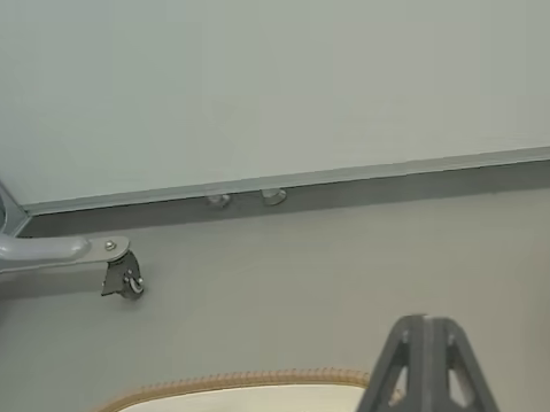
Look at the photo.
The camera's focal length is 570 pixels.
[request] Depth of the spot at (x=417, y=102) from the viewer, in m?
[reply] approx. 0.700 m
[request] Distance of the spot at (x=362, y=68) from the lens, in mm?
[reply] approx. 694 mm
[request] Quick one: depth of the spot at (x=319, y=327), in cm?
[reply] approx. 67.3 cm
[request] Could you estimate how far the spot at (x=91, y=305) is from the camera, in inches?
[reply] approx. 33.6 in
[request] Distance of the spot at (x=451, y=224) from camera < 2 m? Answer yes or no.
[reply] yes
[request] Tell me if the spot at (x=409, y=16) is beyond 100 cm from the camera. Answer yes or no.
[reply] no
